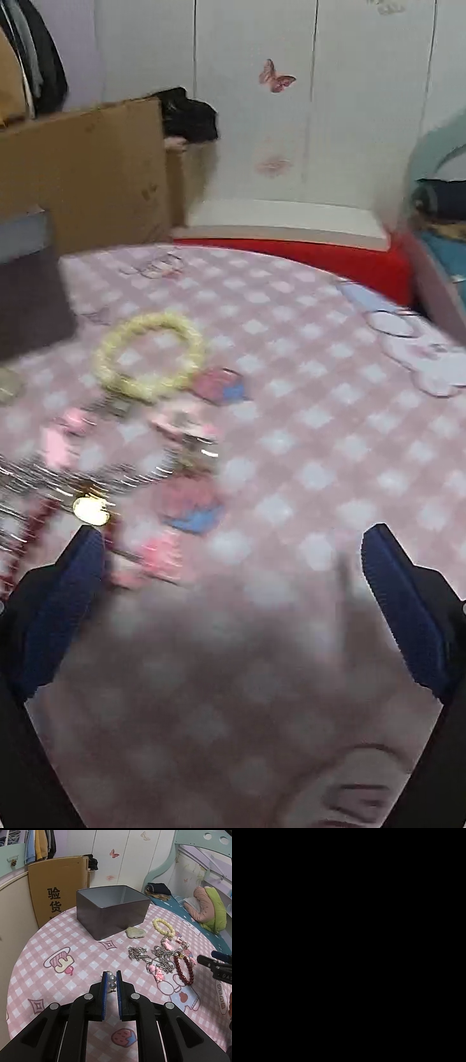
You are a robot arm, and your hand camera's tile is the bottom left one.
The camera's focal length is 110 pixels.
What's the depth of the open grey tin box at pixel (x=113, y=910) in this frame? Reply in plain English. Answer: Approximately 17.2 centimetres.
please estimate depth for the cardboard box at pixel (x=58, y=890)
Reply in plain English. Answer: 65.8 centimetres.
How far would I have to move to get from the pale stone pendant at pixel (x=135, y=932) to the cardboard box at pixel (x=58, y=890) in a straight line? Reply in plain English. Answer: Best guess: 74.1 centimetres.
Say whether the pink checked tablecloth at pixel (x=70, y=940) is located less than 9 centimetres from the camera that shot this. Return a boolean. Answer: false
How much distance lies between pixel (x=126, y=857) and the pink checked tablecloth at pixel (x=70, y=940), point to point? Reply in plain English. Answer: About 146.0 centimetres, straight-line.
